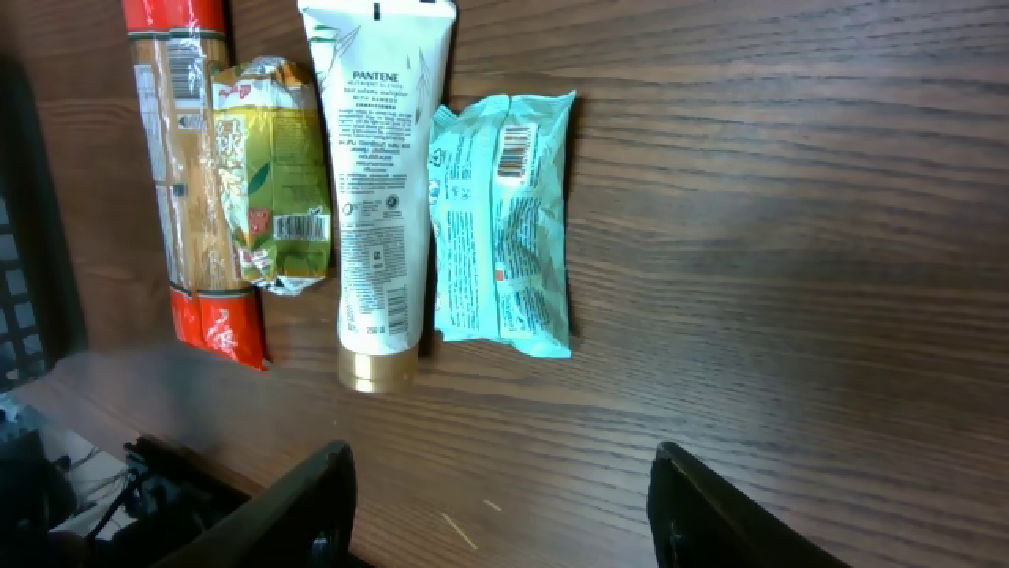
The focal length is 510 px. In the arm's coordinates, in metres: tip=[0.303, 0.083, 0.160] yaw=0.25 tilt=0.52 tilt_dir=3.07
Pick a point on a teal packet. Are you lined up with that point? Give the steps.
Teal packet: at (495, 163)
Going straight down, the gripper lands at: (676, 273)
Gap right in the picture: about -0.079 m
Gap up in the picture: about 0.049 m
Picture right, in the arm's axes = (cos(yaw), sin(yaw)) = (cos(0.25), sin(0.25)) = (0.969, 0.247)
Picture up, in the arm's axes = (-sin(yaw), cos(yaw)) = (-0.247, 0.969)
Move = gap right * picture right + gap up * picture up = -0.079 * (0.969, 0.247) + 0.049 * (-0.247, 0.969) = (-0.089, 0.028) m
Target = tip + move = (0.303, 0.083) + (-0.089, 0.028) = (0.214, 0.111) m
Length of the move = sqrt((-0.089)^2 + 0.028^2) = 0.093 m
Lined up (within 0.02 m)? 0.093 >= 0.02, so no
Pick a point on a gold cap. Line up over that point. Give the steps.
Gold cap: at (372, 373)
Going straight down, the gripper lands at: (676, 273)
Gap right in the picture: about -0.151 m
Gap up in the picture: about -0.068 m
Picture right, in the arm's axes = (cos(yaw), sin(yaw)) = (cos(0.25), sin(0.25)) = (0.969, 0.247)
Picture up, in the arm's axes = (-sin(yaw), cos(yaw)) = (-0.247, 0.969)
Move = gap right * picture right + gap up * picture up = -0.151 * (0.969, 0.247) + (-0.068) * (-0.247, 0.969) = (-0.130, -0.103) m
Target = tip + move = (0.303, 0.083) + (-0.130, -0.103) = (0.173, -0.020) m
Length of the move = sqrt((-0.130)^2 + (-0.103)^2) = 0.166 m
Already lined up (within 0.02 m)? 0.166 >= 0.02, so no
